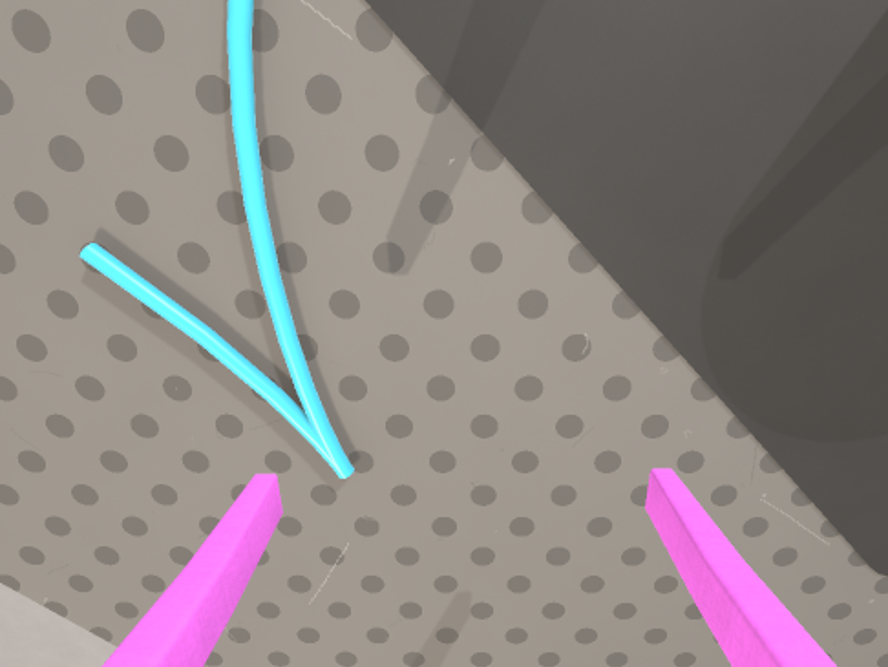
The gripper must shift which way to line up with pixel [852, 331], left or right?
Confirmed: right.

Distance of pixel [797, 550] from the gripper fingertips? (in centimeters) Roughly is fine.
The fingertips are 15 cm from pixel [797, 550].

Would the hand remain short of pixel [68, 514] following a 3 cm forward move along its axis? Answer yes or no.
yes

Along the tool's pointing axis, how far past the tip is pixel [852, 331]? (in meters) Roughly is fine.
Pixel [852, 331] is 0.05 m ahead.

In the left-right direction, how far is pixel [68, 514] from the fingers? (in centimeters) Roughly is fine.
Close to 14 cm left.

